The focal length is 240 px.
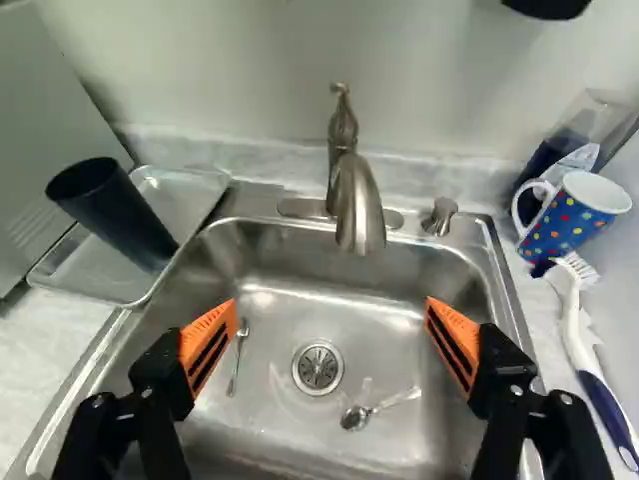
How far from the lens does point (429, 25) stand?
0.327 m

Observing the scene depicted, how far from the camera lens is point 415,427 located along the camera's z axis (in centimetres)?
44.9

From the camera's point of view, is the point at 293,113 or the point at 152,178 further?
the point at 152,178

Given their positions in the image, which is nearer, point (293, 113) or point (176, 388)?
point (176, 388)

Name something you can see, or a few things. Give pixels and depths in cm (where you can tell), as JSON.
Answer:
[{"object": "dotted mug", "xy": [563, 225], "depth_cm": 34.6}, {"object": "dark cup", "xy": [116, 215], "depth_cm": 31.7}, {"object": "faucet", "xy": [358, 200], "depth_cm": 22.8}, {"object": "tray", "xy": [200, 190], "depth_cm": 54.0}, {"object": "clear vessel", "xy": [588, 120]}, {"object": "sink", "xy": [329, 250], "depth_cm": 51.0}]

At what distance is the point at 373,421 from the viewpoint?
0.462 m

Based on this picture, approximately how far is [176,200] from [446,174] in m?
0.575

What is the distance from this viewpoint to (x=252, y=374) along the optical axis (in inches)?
20.12

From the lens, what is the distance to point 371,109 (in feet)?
1.405

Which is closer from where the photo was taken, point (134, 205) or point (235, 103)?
point (134, 205)

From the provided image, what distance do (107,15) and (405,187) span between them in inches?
23.95

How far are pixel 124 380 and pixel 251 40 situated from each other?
0.558m

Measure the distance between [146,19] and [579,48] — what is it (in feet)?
2.156

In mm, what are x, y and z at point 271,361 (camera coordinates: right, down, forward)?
(-127, 247, 527)

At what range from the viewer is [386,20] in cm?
33.1

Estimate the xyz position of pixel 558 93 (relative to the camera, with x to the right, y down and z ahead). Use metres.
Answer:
(0.359, -0.243, 0.360)

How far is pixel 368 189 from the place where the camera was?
0.757ft

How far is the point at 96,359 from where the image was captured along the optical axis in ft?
1.075
